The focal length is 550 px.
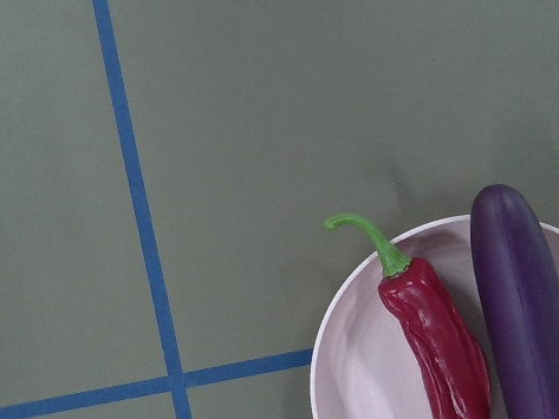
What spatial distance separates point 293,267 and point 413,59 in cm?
15.1

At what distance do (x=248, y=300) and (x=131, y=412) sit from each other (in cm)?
10.6

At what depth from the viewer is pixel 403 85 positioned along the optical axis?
1.156 feet

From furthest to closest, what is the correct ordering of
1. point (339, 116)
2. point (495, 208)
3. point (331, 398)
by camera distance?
1. point (339, 116)
2. point (331, 398)
3. point (495, 208)

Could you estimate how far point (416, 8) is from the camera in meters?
0.35

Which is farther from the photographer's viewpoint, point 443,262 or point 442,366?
point 443,262

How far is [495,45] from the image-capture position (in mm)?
350

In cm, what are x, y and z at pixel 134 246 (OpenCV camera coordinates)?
(-9.6, 2.4, 35.7)

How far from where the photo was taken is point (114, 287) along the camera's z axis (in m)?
0.36

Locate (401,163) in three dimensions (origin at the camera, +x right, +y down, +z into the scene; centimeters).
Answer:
(7.7, -2.9, 35.0)

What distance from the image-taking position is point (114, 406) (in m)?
0.35

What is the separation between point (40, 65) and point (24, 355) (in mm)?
195

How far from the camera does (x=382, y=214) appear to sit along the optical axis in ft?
1.15

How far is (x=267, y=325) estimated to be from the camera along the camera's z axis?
35.0 centimetres

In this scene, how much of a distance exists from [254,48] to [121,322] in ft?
0.65

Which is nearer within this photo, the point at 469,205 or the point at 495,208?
the point at 495,208

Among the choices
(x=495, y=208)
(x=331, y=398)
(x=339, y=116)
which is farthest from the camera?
(x=339, y=116)

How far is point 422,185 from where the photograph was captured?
0.35 meters

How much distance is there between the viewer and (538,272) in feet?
0.93

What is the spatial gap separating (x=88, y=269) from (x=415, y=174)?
0.22 m

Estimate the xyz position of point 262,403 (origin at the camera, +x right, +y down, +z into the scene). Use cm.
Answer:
(-1.1, 12.4, 34.7)

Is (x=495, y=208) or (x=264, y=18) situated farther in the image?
(x=264, y=18)

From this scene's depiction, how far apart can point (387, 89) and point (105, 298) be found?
0.23 m
